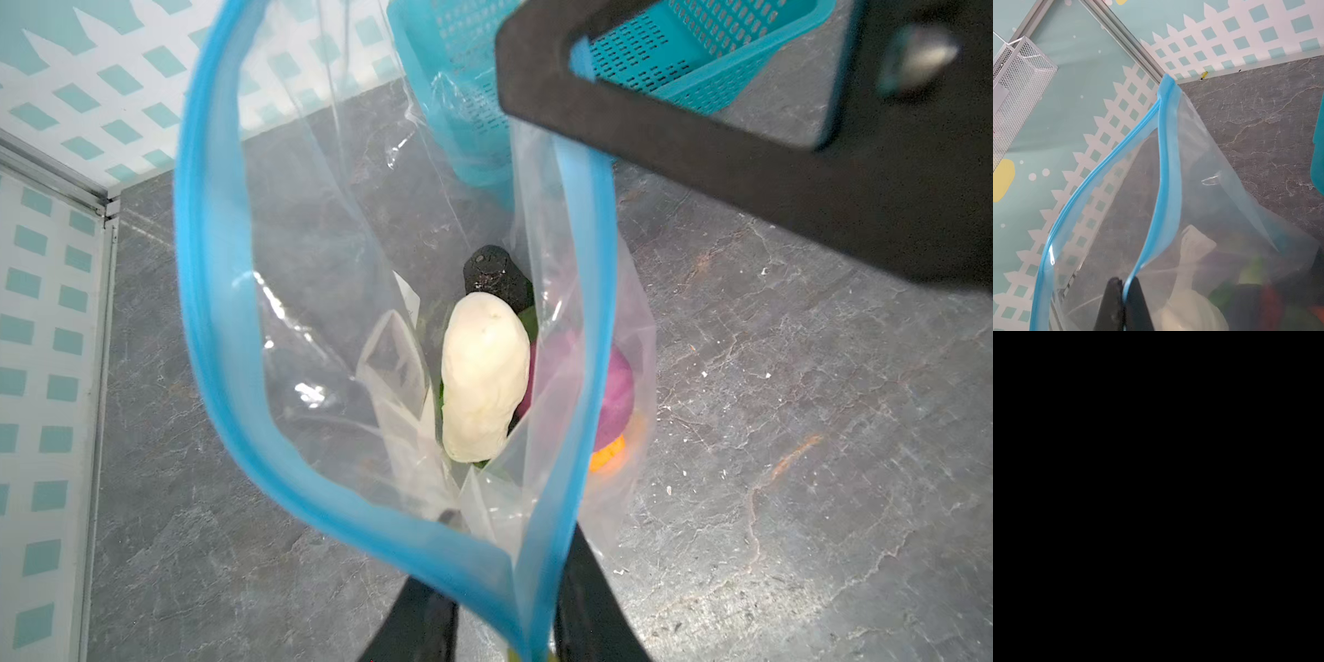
- What is the true 3D distance from the surface at x=1053, y=175 to the surface at x=1012, y=204? [cm] A rough figure will do.
= 13
- Can you see whether the surface at x=1031, y=188 or the surface at x=1121, y=55 is farther from the camera?
= surface at x=1121, y=55
- Say which is more distant from the camera: the surface at x=1288, y=174 or the surface at x=1012, y=204.
= surface at x=1012, y=204
- In this picture, how far from the camera is the surface at x=1053, y=175? [cm] A rough figure will do.
= 63
- I'd like to know the distance between the surface at x=1288, y=174 and the surface at x=1121, y=55. [cm] A rough figure will do.
= 56
- Camera distance of the surface at x=1134, y=19? [cm] A rough figure will do.
= 64
